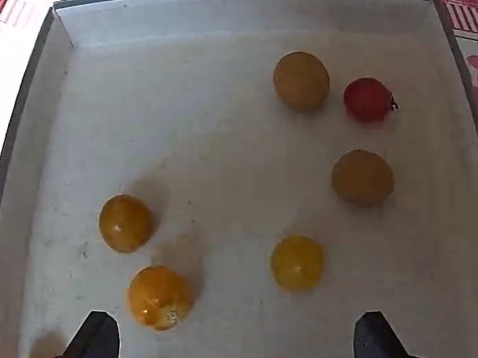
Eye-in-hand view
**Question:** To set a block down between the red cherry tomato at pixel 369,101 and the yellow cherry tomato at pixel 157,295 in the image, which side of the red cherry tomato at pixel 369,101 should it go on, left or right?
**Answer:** left

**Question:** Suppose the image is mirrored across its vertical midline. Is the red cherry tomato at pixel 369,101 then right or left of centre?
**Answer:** left

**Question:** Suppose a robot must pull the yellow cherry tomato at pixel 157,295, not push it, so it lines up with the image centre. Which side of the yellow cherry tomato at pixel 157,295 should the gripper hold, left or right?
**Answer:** right

